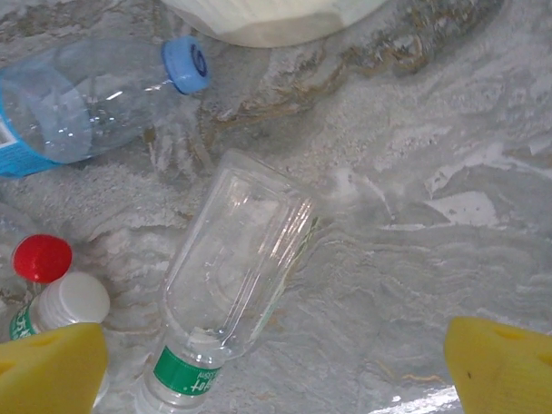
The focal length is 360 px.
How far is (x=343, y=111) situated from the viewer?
22.1 centimetres

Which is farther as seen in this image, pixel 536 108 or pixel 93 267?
pixel 93 267

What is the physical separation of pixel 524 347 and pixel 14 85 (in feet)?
0.88

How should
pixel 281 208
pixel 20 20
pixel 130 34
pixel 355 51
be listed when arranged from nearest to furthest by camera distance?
1. pixel 281 208
2. pixel 355 51
3. pixel 130 34
4. pixel 20 20

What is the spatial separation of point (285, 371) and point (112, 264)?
0.15 meters

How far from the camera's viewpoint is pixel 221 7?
18.2 centimetres

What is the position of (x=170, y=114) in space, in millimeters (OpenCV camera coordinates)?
(-76, -67, 254)

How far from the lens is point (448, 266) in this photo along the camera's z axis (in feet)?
0.66

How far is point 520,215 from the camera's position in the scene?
0.634 ft

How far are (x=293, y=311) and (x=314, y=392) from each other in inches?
2.00

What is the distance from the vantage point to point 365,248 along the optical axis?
215 millimetres

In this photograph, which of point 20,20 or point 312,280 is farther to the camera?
point 20,20

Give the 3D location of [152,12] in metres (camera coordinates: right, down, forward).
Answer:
(-0.092, -0.146, 0.261)

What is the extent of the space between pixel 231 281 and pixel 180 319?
0.03 meters

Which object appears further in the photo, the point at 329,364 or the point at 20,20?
the point at 20,20

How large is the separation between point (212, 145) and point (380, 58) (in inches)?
4.78

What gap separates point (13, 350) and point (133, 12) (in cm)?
26.9

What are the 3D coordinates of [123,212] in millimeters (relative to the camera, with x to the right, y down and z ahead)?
(-114, 4, 262)

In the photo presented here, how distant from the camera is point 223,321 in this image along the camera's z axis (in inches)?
7.03

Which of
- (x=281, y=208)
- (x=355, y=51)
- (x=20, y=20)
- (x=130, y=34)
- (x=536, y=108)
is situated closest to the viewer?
(x=281, y=208)

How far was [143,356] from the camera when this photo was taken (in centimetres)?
25.3

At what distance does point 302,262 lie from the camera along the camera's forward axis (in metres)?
0.23

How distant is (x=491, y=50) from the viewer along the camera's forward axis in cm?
20.0
